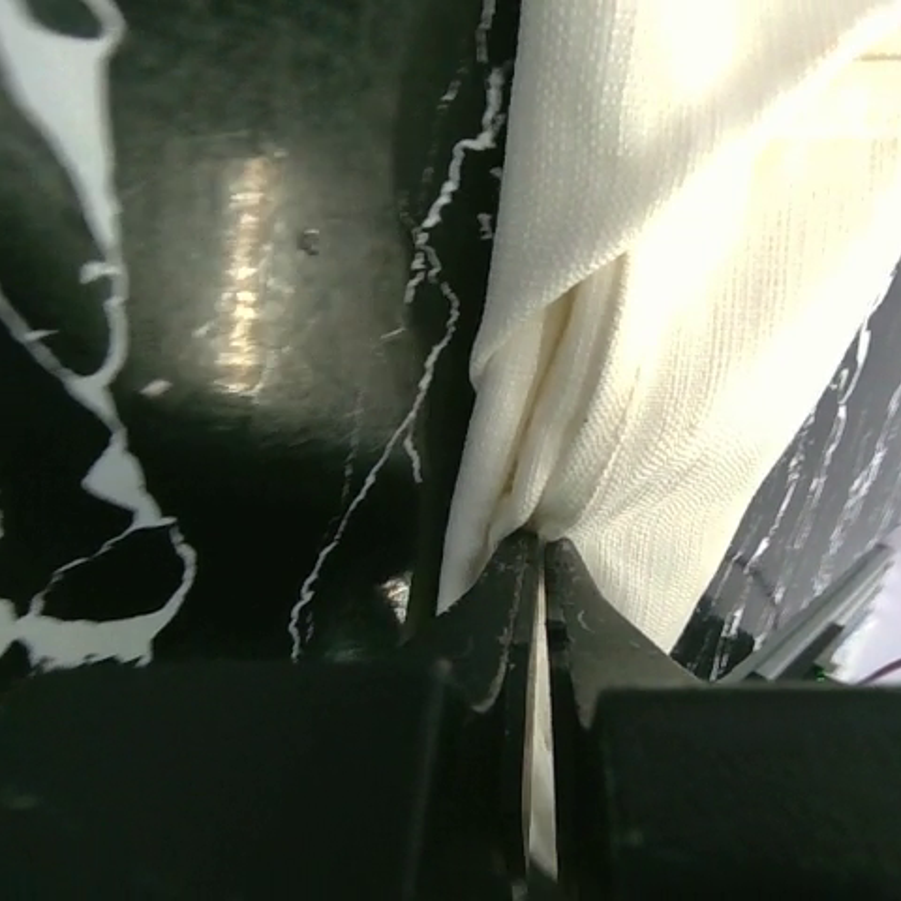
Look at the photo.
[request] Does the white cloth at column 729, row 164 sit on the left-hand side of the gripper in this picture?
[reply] No.
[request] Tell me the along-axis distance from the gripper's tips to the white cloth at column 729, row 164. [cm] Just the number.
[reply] 4.4
